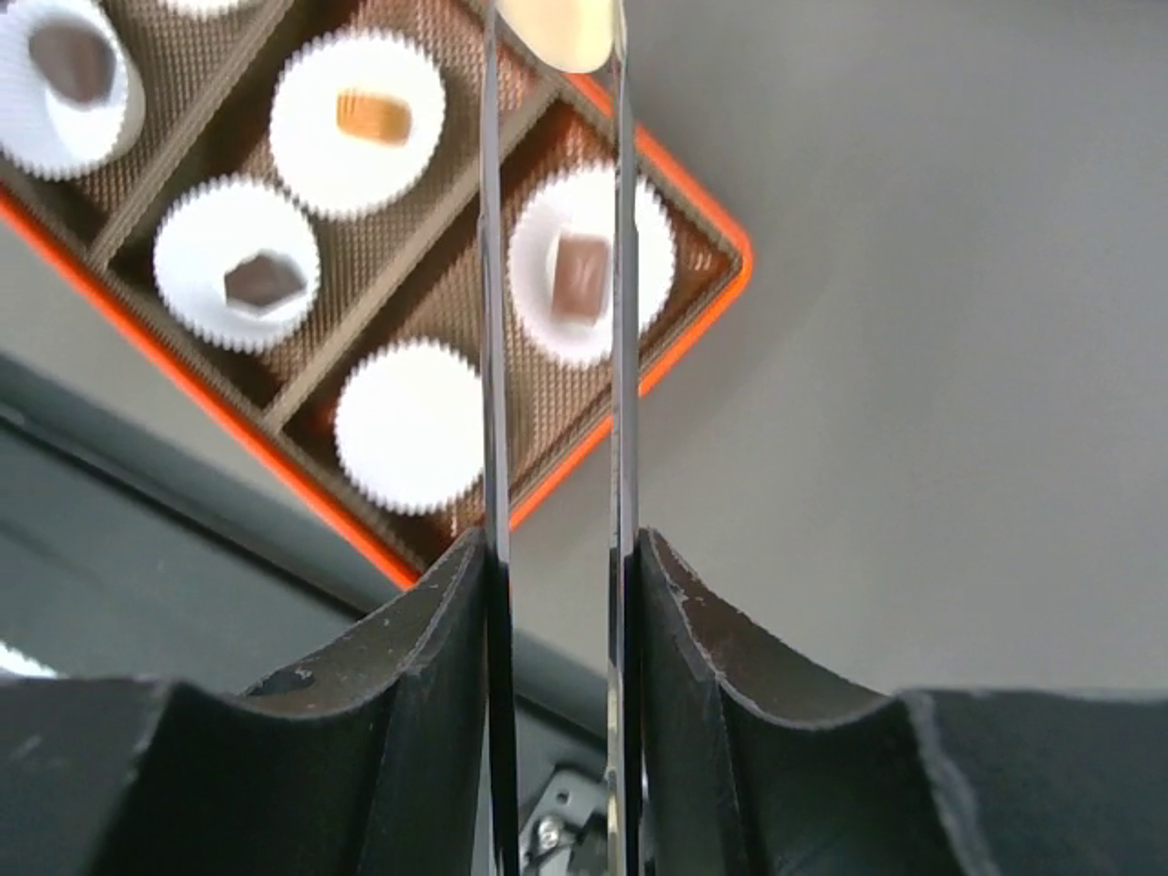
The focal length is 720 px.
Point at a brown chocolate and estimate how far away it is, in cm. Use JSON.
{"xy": [70, 53], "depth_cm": 31.2}
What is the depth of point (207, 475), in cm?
37.6
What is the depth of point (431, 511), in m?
0.34
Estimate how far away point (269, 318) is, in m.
0.32
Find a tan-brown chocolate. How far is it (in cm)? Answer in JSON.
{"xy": [367, 117], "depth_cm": 30.2}
